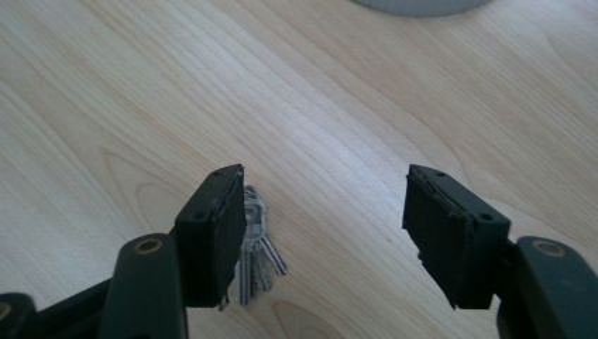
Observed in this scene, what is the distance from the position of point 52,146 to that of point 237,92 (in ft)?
0.37

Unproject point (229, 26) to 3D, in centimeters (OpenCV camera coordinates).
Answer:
(-4.3, -8.9, 19.0)

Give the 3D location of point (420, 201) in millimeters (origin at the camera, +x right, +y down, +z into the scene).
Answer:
(37, 10, 93)

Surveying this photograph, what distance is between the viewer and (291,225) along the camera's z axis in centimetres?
17.0

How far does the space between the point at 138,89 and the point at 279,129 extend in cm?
8.8

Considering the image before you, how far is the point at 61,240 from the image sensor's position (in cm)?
16.8

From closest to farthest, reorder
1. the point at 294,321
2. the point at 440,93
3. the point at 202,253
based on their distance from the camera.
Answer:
the point at 202,253 < the point at 294,321 < the point at 440,93

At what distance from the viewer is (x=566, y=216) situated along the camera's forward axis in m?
0.17

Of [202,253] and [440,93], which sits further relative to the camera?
[440,93]

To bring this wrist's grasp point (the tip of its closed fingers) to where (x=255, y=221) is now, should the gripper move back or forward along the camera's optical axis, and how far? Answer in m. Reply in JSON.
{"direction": "forward", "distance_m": 0.052}

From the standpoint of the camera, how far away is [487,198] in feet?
0.57

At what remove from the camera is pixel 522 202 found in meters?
0.17

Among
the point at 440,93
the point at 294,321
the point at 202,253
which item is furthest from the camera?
the point at 440,93

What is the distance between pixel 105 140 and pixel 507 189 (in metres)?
0.23

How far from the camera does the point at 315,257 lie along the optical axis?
16.8cm

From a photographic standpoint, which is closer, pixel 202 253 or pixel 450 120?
pixel 202 253

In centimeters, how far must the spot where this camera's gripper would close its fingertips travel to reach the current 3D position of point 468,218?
5.2

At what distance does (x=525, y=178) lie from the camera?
17.6 centimetres

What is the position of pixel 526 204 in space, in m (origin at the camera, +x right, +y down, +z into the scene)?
(0.130, 0.020, 0.174)

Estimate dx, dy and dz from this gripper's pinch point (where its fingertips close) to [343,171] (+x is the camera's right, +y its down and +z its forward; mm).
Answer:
(17, -5, 63)

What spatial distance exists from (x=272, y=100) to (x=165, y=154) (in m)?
0.07

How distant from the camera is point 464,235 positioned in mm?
72

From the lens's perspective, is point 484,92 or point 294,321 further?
point 484,92

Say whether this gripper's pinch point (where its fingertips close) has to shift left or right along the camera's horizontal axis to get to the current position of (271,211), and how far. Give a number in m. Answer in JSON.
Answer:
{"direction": "left", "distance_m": 0.024}

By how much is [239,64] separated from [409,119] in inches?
4.23

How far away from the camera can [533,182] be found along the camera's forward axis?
0.18 meters

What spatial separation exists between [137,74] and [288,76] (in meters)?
0.09
